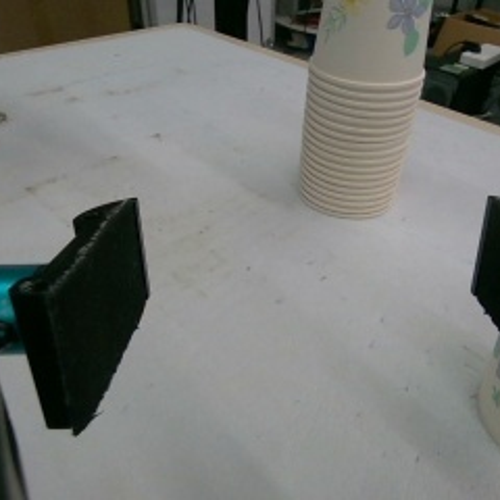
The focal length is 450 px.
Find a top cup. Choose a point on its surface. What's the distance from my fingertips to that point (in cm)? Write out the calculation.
Where the fingertips would meet: pixel (310, 275), depth: about 11.2 cm
Top cup: pixel (371, 40), depth: about 24.4 cm
Forward = object depth - fingertip depth = 24.4 - 11.2 = 13.2 cm
Right of the fingertips: about 4.4 cm
Down from the fingertips: about -11.9 cm
Distance = sqrt(forward^2 + right^2 + down^2) = sqrt(13.2^2 + 4.4^2 + (-11.9)^2) = 18.3 cm
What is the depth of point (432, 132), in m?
0.429
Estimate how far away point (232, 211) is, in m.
0.314
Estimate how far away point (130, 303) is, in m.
0.100
